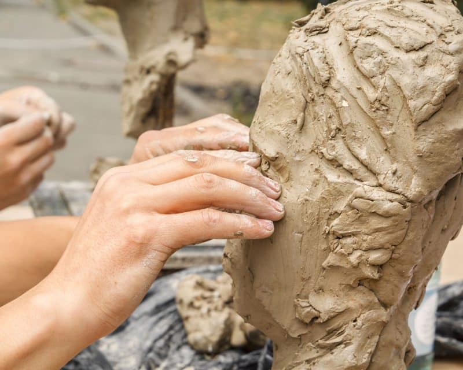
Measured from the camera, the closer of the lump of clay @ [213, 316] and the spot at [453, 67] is the spot at [453, 67].
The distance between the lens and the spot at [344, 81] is 57.5 cm.
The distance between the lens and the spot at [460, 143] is 56.4 cm.
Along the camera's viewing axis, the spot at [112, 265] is 57.0 cm out.
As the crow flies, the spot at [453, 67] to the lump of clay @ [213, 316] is 33.7 cm.
